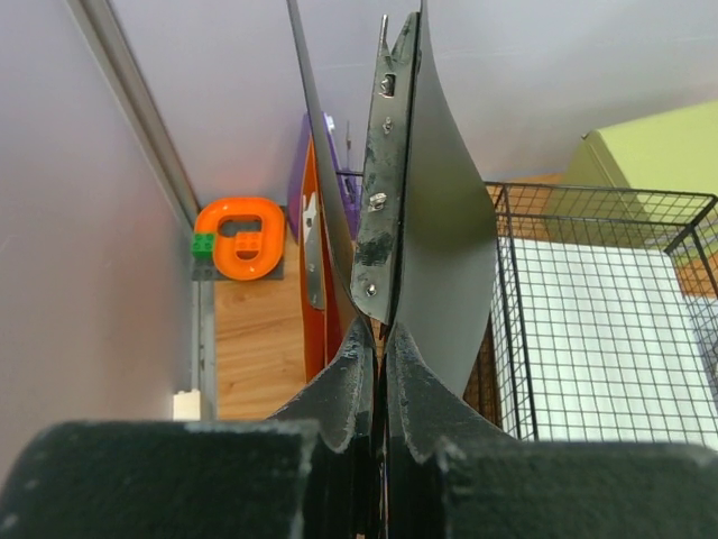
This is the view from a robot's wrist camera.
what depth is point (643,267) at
52.6 centimetres

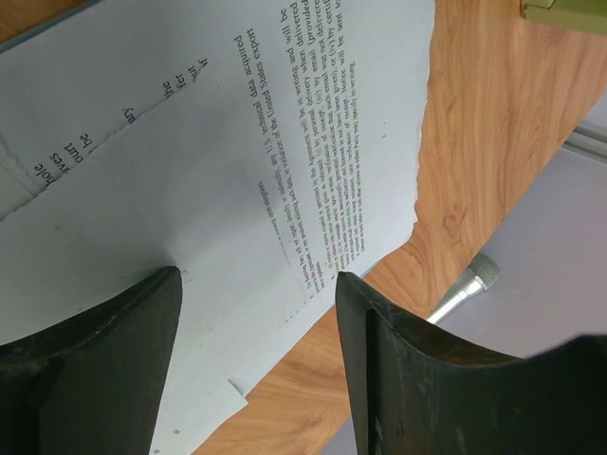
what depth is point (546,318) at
52.9 centimetres

